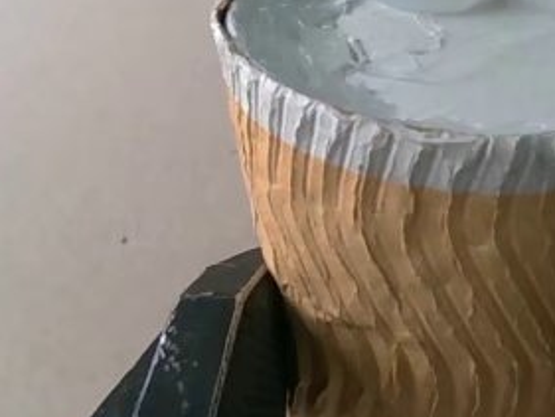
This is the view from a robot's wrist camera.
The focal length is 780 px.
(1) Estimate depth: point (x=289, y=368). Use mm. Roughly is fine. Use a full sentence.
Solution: The depth of point (x=289, y=368) is 91 mm.
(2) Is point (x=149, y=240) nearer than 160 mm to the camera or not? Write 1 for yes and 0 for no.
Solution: 0
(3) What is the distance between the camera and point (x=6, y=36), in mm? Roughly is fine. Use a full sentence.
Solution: Measured from the camera, point (x=6, y=36) is 417 mm away.
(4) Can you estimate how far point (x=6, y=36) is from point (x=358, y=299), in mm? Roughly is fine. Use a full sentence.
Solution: The distance separating point (x=358, y=299) and point (x=6, y=36) is roughly 382 mm.
